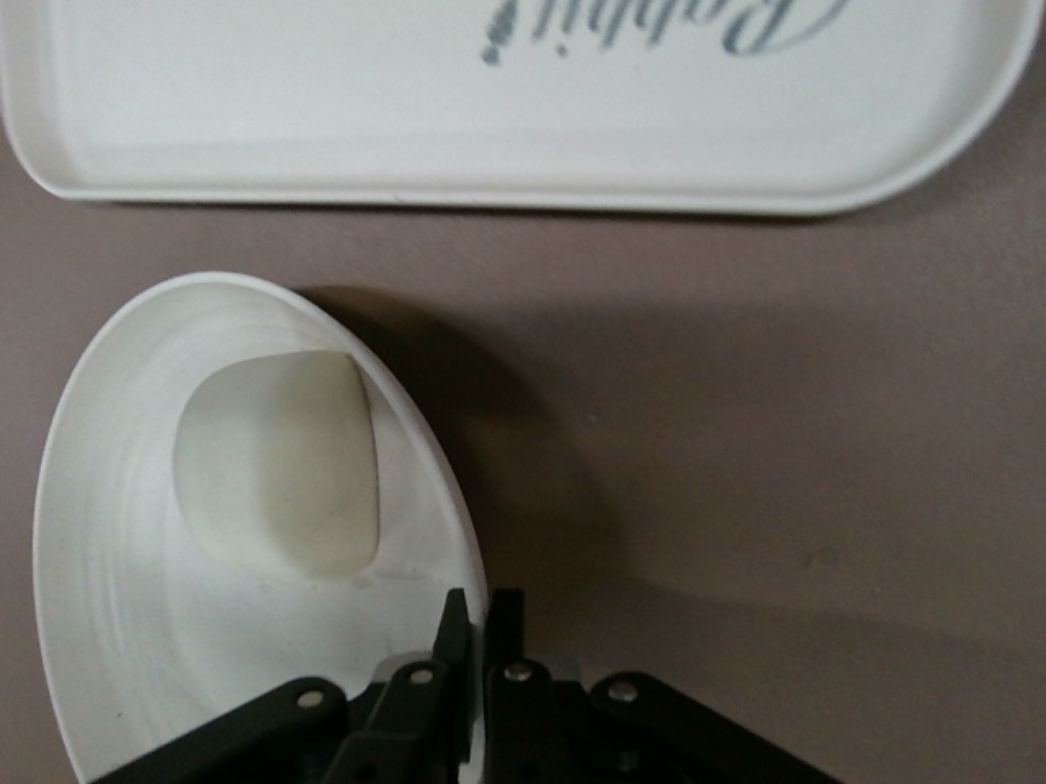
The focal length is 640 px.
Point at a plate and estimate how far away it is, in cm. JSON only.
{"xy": [116, 574], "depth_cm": 21.9}
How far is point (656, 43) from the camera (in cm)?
14.7
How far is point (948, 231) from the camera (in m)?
0.13
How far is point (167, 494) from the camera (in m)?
0.21
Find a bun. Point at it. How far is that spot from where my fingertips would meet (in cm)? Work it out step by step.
Where the fingertips would meet: pixel (485, 624), depth ≈ 16.4 cm
Bun: pixel (278, 464), depth ≈ 17.2 cm
Ahead = object depth − fingertip depth = 17.2 − 16.4 = 0.8 cm
Right of the fingertips ≈ -5.7 cm
Down from the fingertips ≈ -4.1 cm
Straight-line distance = √(ahead² + right² + down²) = √(0.8² + (-5.7)² + (-4.1)²) = 7.1 cm
